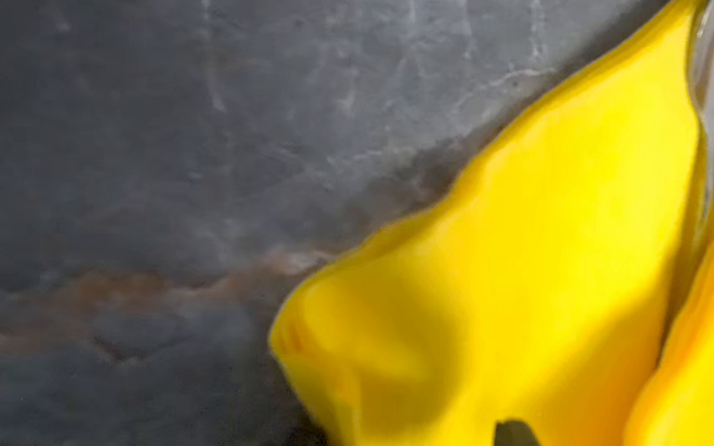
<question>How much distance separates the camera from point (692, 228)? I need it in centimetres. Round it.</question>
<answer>12</answer>
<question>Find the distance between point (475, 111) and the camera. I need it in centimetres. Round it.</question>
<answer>10</answer>
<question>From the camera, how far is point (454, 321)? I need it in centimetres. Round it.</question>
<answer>10</answer>
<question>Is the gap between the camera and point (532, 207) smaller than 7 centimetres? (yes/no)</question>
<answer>No.</answer>
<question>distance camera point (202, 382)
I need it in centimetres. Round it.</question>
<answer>9</answer>
